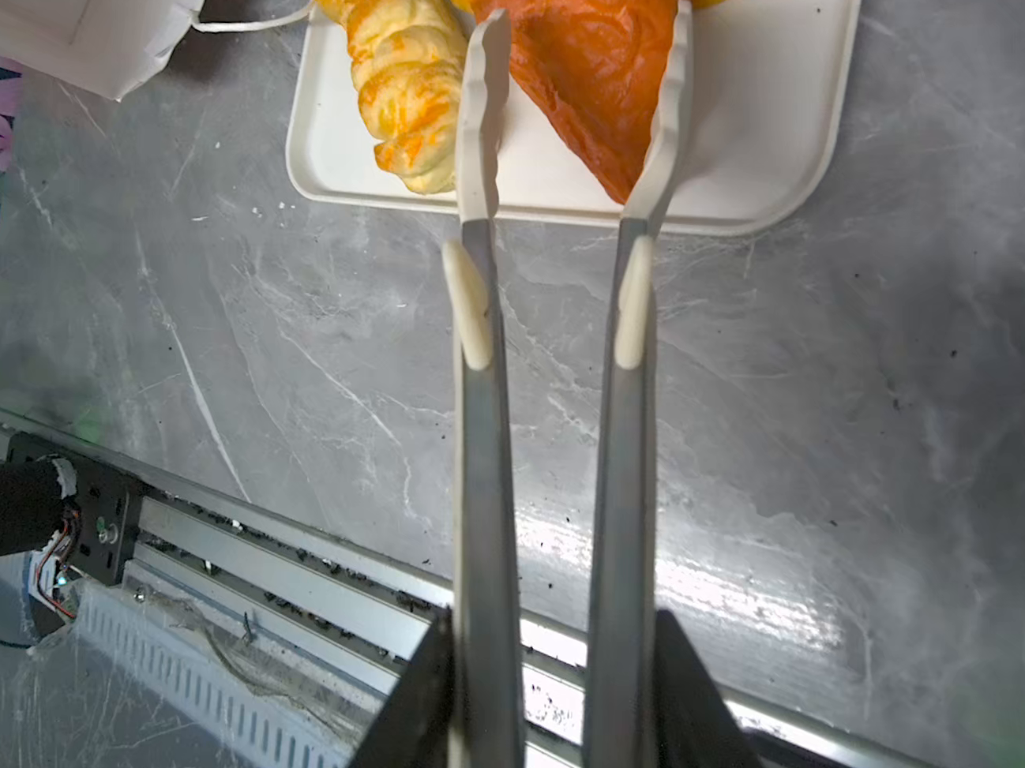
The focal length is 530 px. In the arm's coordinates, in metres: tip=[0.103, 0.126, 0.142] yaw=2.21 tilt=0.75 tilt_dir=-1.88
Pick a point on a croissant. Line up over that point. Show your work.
Croissant: pixel (407, 45)
Going straight down, the gripper lands at: (546, 637)
Gap right in the image ≈ -0.117 m
Gap up in the image ≈ 0.191 m
Image right, in the arm's axes = (cos(yaw), sin(yaw)) = (cos(2.21), sin(2.21)) = (-0.597, 0.803)
Image up, in the arm's axes = (-sin(yaw), cos(yaw)) = (-0.803, -0.597)
Move = gap right × image right + gap up × image up = -0.117 × (-0.597, 0.803) + 0.191 × (-0.803, -0.597) = (-0.084, -0.208) m
New position = tip + move = (0.103, 0.126) + (-0.084, -0.208) = (0.019, -0.082) m
Distance to move = √((-0.084)² + (-0.208)²) = 0.224 m
Lined up before the move (within 0.02 m)? 0.224 ≥ 0.02, so no
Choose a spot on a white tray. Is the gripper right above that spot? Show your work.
White tray: pixel (776, 35)
Going straight down, the gripper lands at: (546, 637)
Gap right in the image ≈ 0.035 m
Gap up in the image ≈ 0.177 m
Image right, in the arm's axes = (cos(yaw), sin(yaw)) = (cos(2.21), sin(2.21)) = (-0.597, 0.803)
Image up, in the arm's axes = (-sin(yaw), cos(yaw)) = (-0.803, -0.597)
Move = gap right × image right + gap up × image up = 0.035 × (-0.597, 0.803) + 0.177 × (-0.803, -0.597) = (-0.163, -0.078) m
New position = tip + move = (0.103, 0.126) + (-0.163, -0.078) = (-0.060, 0.048) m
Distance to move = √((-0.163)² + (-0.078)²) = 0.181 m
Lined up (within 0.02 m)? 0.181 ≥ 0.02, so no
